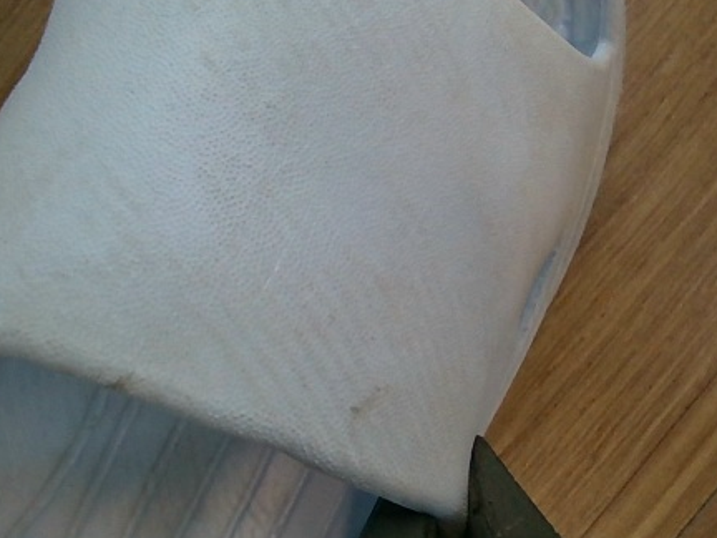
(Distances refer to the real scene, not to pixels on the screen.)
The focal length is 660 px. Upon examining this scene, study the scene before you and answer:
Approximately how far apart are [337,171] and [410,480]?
37 millimetres

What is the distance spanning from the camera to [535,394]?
0.134 m

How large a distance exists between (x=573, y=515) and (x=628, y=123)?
0.082 metres

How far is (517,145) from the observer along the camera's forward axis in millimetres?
89

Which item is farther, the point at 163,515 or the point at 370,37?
the point at 163,515

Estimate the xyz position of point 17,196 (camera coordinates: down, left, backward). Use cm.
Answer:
(-0.8, 3.7, -7.4)

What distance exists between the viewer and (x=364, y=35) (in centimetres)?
8.1

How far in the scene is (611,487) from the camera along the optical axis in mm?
134

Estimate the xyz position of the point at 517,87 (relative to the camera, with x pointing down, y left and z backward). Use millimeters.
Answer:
(-24, -21, -90)

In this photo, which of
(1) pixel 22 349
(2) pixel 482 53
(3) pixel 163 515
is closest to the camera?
(1) pixel 22 349

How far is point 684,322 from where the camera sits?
13.5 cm

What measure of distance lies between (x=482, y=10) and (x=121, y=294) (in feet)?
0.186

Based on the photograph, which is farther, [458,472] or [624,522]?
[624,522]

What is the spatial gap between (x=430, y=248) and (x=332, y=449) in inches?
1.05

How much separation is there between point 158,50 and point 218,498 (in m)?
0.083

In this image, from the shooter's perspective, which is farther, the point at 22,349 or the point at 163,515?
the point at 163,515

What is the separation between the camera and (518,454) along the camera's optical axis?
13.4cm

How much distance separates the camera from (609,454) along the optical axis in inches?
5.29

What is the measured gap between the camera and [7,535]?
12.4cm

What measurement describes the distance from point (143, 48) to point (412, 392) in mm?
50

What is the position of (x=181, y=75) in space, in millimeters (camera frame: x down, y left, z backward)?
(-22, 20, -77)

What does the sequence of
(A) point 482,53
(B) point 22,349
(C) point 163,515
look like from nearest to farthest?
(B) point 22,349
(A) point 482,53
(C) point 163,515

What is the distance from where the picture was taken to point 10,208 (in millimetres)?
73
